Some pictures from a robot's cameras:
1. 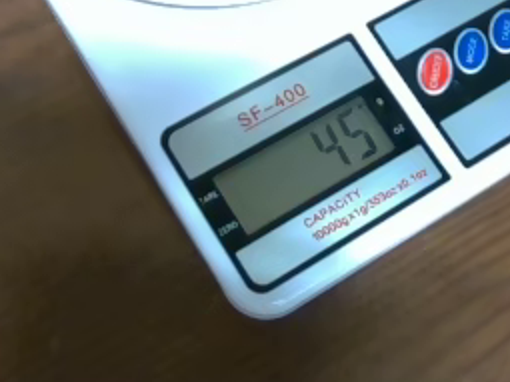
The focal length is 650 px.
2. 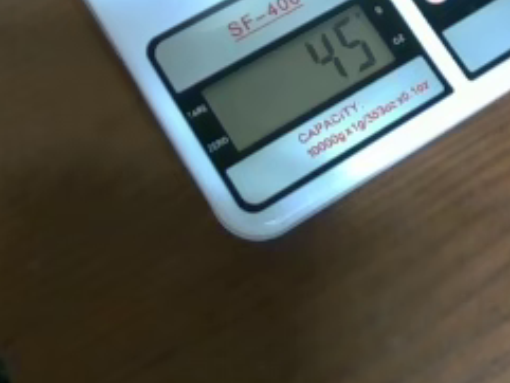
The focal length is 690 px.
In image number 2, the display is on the right.
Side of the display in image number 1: right.
